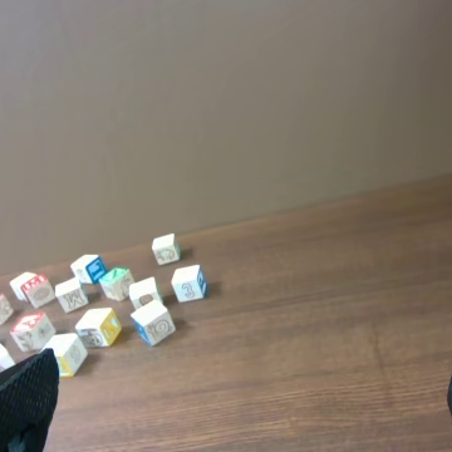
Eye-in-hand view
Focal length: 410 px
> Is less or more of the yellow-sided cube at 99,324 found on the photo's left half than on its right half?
more
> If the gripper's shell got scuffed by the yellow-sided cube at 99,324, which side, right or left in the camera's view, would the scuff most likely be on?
left
